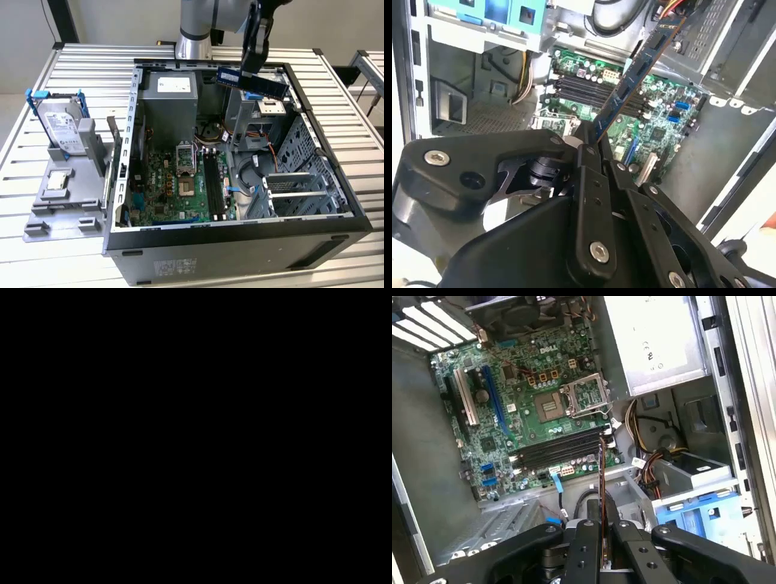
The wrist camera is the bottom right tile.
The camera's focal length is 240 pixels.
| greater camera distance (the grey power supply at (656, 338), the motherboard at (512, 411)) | the motherboard |
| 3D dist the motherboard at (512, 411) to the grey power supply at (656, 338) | 23.5 cm |
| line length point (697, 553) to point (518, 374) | 34.0 cm |
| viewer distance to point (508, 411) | 36.8 cm |
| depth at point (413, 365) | 32.6 cm |
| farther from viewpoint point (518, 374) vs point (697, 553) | point (518, 374) |
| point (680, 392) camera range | 35.2 cm |
